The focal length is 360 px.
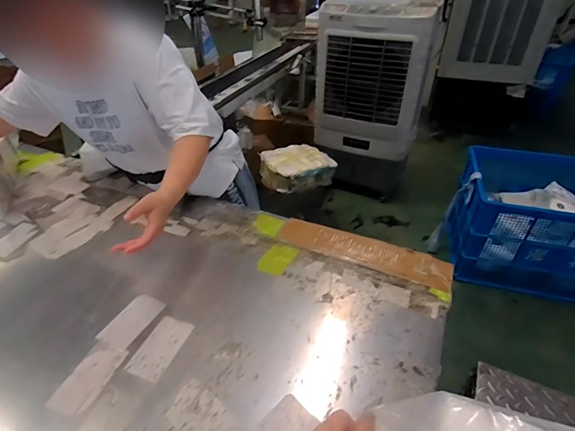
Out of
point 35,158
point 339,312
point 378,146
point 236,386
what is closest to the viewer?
point 236,386

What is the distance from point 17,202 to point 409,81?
1.69 metres

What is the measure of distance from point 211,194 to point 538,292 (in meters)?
1.47

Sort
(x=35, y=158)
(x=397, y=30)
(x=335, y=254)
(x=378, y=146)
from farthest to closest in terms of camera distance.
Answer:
1. (x=378, y=146)
2. (x=397, y=30)
3. (x=35, y=158)
4. (x=335, y=254)

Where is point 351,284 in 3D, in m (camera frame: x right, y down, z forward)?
(0.143, 0.155, 0.807)

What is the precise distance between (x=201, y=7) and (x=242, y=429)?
202.7 cm

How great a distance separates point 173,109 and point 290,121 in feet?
6.03

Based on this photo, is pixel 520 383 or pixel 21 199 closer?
pixel 520 383

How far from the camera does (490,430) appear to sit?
42.8cm

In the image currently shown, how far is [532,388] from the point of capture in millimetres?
896

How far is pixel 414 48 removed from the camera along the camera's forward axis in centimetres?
166.6

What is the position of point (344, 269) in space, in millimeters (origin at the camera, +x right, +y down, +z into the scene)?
(132, 127, 839)

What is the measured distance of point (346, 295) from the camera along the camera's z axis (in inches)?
31.02

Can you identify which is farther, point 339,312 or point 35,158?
point 35,158

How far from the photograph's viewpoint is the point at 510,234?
156.0 centimetres

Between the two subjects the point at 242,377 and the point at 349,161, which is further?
the point at 349,161

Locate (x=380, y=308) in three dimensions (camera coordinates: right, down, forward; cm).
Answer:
(19.6, 19.6, 76.5)

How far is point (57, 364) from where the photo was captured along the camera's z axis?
645 mm

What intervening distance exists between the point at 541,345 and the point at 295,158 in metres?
1.24

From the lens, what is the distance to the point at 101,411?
1.970 feet

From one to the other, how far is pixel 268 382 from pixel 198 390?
4.74 inches

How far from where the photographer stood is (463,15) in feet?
7.58

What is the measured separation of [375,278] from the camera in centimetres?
81.8
